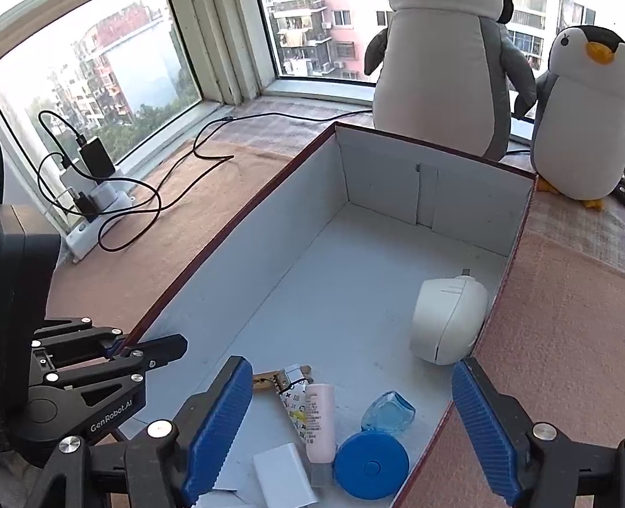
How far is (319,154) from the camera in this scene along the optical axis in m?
0.299

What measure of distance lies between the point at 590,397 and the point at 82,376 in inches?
13.93

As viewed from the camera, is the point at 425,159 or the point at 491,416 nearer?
the point at 491,416

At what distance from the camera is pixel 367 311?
0.285 m

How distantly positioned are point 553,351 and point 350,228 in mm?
230

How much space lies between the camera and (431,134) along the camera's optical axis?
0.360 m

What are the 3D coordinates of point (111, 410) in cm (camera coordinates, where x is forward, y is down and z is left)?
(13.6, 7.6, 10.4)

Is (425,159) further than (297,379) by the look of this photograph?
Yes

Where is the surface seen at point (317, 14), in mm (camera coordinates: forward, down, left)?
(482, -416, 3)

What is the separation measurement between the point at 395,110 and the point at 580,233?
0.259 m

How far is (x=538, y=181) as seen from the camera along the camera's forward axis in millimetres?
338

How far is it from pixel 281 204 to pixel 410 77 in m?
0.214

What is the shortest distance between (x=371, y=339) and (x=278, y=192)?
141 mm

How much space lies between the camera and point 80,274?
0.407 m

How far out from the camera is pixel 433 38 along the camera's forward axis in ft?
0.948

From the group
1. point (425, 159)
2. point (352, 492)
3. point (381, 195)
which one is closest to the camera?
point (352, 492)

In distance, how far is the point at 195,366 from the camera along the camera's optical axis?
258 millimetres

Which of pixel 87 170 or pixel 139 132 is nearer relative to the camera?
pixel 87 170

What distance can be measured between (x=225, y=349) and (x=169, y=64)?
550 mm

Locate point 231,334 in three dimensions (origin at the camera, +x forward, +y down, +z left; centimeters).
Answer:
(28.6, 6.9, 7.2)

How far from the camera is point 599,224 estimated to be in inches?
11.41

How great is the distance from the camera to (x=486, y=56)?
0.277 metres

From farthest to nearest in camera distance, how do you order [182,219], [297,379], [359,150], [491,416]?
[182,219] > [359,150] > [297,379] > [491,416]
